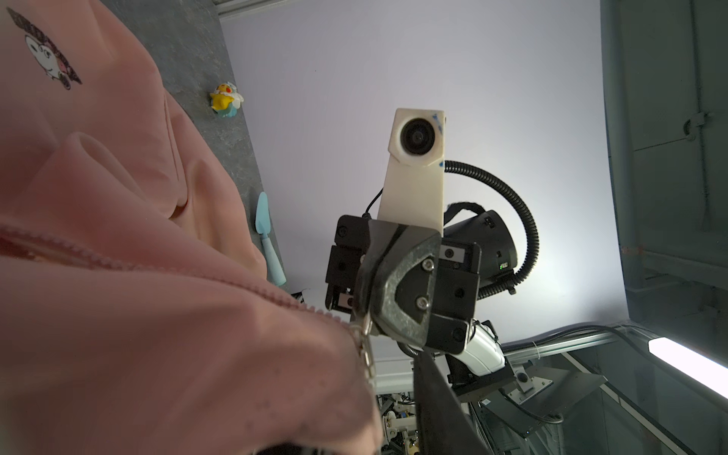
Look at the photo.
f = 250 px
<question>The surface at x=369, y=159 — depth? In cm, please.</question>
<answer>69 cm.</answer>
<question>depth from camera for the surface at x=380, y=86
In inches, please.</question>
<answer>26 in.</answer>
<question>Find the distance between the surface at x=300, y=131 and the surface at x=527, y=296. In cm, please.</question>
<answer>78 cm.</answer>
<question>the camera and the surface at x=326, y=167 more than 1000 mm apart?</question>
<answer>No.</answer>
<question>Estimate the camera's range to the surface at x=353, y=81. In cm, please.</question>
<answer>67 cm.</answer>
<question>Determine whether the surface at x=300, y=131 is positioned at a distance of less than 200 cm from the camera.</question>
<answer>Yes.</answer>
